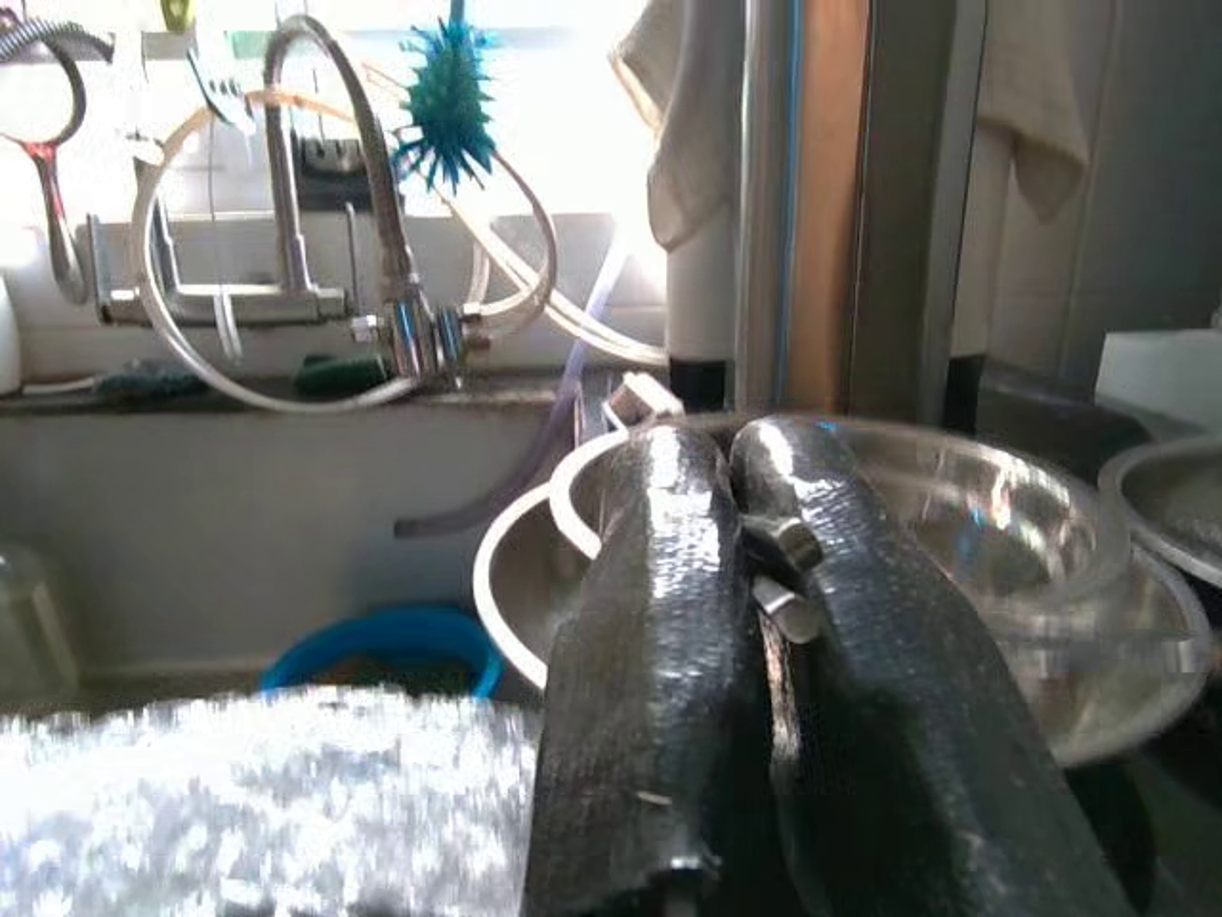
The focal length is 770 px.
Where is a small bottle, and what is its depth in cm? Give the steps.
Pixel: (35, 654)
Edges: (39, 558), (39, 700)
Size in pixels = 700 − 558 = 142 px
True size ≈ 10.7 cm
Depth = focal length × true size ÷ size in pixels = 770 × 10.7 ÷ 142 = 58.0 cm
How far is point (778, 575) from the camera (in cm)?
6.8
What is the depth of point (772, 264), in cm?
37.5
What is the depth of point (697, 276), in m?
0.466
